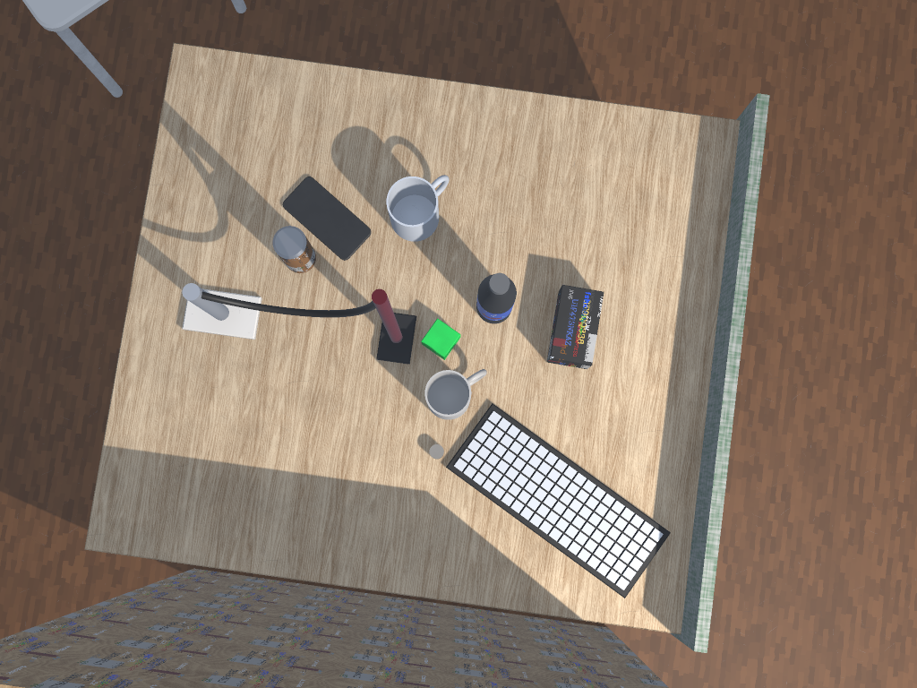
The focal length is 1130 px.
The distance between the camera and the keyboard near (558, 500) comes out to 6 feet.
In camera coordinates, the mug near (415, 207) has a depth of 6 feet.
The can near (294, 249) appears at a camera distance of 6 feet.
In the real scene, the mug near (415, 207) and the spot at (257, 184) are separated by 1 foot, point to point.
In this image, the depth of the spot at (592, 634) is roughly 8 feet.
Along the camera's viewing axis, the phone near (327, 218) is 6 feet out.
